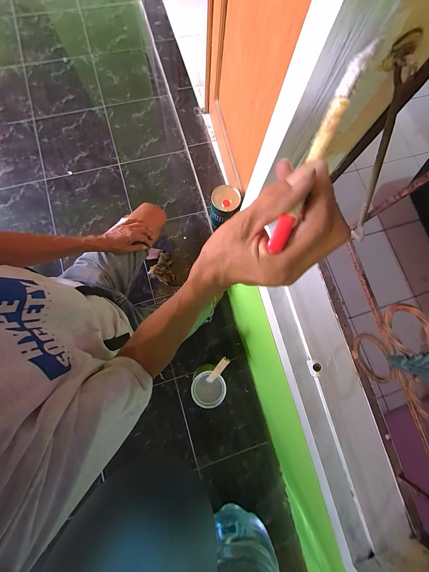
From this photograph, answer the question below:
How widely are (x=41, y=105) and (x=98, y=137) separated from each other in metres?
0.296

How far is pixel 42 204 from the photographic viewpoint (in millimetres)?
850

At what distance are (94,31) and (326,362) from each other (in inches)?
67.70

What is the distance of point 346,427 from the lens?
0.373 meters

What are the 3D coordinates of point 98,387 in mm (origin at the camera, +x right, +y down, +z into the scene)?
(-140, 123, 256)

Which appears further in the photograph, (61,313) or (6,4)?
(6,4)

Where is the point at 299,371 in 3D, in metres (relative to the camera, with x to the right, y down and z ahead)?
(0.159, 0.159, 0.396)

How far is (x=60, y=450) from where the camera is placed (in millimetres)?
194

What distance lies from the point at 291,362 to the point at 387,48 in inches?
15.94

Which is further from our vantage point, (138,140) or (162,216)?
(138,140)

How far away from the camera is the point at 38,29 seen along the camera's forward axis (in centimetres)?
101.7

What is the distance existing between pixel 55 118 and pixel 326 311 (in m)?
1.309

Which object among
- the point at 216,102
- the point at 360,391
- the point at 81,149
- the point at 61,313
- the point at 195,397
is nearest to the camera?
the point at 61,313

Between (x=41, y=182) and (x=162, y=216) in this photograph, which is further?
(x=41, y=182)

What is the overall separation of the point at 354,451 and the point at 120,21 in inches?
74.01

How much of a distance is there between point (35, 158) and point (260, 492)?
153.1 centimetres

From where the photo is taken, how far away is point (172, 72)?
3.282ft

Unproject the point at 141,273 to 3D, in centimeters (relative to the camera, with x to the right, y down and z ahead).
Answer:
(-27.9, -4.7, 81.8)

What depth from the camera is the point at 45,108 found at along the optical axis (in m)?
0.937

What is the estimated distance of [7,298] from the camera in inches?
9.78

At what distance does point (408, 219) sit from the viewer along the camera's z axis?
0.925 meters

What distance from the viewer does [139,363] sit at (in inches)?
12.21

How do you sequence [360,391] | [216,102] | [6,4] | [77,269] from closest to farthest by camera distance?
[360,391] < [77,269] < [216,102] < [6,4]
